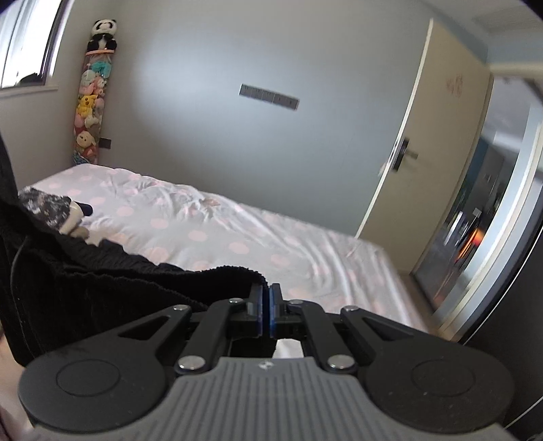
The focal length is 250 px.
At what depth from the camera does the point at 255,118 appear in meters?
1.756

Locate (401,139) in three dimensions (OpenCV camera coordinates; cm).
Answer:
(96.3, -63.2, 156.3)

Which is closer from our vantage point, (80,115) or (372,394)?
(372,394)

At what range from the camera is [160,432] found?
1.27 inches

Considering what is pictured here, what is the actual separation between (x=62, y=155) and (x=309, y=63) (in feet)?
7.139

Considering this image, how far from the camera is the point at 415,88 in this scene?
4.578 ft

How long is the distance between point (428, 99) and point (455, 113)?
0.305 m

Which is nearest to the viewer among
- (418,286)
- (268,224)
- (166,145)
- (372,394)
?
(372,394)

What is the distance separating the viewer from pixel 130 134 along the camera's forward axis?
1830 millimetres

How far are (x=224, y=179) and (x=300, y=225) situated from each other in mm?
949

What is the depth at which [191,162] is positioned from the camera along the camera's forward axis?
1.909m

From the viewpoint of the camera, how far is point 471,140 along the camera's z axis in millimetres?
1530

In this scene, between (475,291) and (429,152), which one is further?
(429,152)

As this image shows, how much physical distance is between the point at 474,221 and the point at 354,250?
3313 millimetres

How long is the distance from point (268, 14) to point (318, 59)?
1.732ft

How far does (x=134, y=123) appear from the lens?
1787 millimetres

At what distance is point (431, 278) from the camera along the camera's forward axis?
2.523 m

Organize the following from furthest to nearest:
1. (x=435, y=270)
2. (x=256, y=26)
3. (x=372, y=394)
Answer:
(x=435, y=270) > (x=256, y=26) > (x=372, y=394)

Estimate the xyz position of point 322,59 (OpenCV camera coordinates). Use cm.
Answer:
(39.8, -122.1, 152.5)

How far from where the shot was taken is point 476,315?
120.0 centimetres

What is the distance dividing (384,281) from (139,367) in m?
1.089

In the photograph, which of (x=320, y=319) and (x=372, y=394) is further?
(x=320, y=319)

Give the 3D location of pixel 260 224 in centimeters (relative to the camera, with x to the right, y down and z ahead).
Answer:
(-3.0, -1.2, 111.8)
